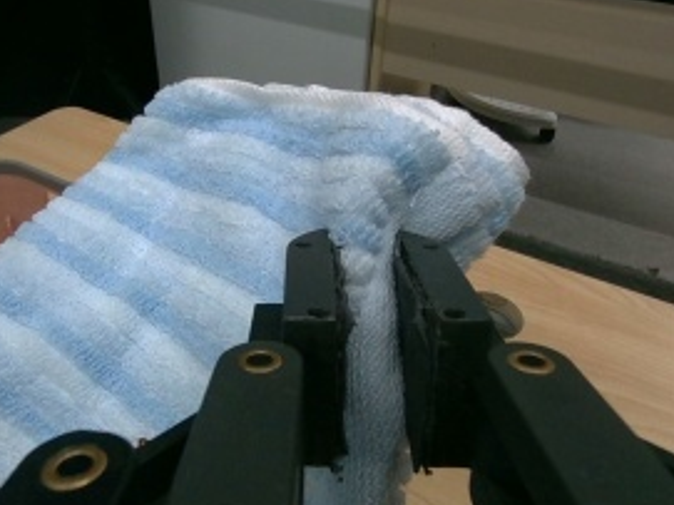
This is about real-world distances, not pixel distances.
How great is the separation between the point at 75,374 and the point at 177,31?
169.3 cm

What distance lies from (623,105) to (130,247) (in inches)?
52.33

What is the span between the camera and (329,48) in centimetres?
142.5

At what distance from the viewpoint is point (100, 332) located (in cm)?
11.7

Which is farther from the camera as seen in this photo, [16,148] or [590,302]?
[16,148]

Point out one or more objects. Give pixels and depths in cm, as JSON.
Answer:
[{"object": "towel", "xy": [162, 242], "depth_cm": 13.4}]

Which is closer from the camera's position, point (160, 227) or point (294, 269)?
point (294, 269)

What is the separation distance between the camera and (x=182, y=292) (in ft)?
0.395

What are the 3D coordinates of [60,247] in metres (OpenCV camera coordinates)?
(-0.072, -0.001, 0.137)

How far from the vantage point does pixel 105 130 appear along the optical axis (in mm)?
596

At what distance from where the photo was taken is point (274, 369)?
0.070 meters

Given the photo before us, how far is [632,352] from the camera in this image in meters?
0.396

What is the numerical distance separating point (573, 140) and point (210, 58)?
1.213 meters

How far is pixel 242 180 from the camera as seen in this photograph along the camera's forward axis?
0.140 m

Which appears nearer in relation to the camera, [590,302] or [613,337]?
[613,337]

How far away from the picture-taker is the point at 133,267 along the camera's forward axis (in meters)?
0.130

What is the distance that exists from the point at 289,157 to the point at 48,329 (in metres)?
0.071

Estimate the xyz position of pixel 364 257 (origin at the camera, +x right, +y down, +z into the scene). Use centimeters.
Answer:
(0.5, 0.1, 10.4)
